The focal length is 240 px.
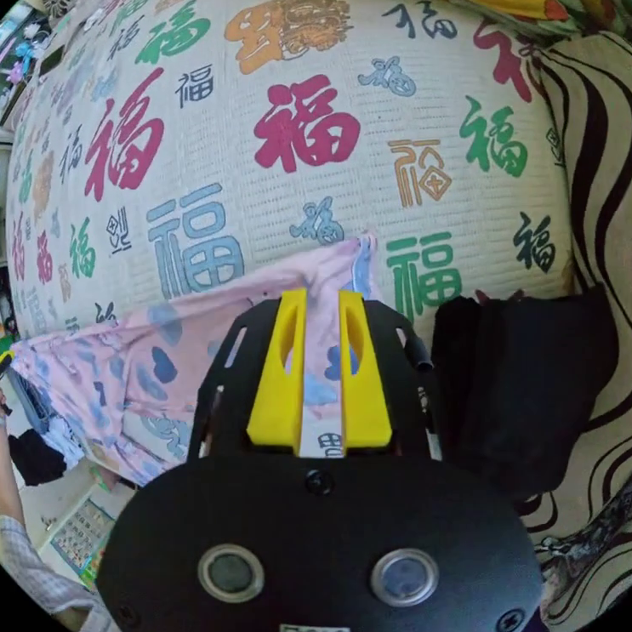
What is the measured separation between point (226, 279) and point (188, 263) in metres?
0.054

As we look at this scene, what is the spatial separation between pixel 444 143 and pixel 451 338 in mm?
206

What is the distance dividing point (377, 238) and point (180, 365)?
296 millimetres

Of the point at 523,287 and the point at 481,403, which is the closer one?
the point at 481,403

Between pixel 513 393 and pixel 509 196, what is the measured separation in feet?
0.690

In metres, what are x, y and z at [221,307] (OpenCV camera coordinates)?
(-0.108, -0.009, 0.263)

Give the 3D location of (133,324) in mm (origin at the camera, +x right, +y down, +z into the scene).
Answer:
(-268, 17, 293)

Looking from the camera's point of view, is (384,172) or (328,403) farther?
(328,403)

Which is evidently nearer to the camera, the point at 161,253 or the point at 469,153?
the point at 469,153

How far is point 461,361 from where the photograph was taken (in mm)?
193

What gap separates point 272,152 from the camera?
21.0cm

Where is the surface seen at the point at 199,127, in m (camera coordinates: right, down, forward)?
(-0.140, -0.216, 0.206)

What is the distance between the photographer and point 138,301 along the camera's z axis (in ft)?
0.919

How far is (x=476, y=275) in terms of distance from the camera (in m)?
0.224

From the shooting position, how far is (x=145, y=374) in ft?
1.043

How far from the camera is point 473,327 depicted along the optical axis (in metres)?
0.191

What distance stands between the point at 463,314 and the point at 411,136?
19.0cm

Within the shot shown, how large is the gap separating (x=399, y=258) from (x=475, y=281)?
0.095 metres

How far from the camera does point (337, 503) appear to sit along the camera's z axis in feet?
0.142

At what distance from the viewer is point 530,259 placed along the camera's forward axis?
208 millimetres

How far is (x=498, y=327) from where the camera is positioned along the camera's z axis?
0.495 ft
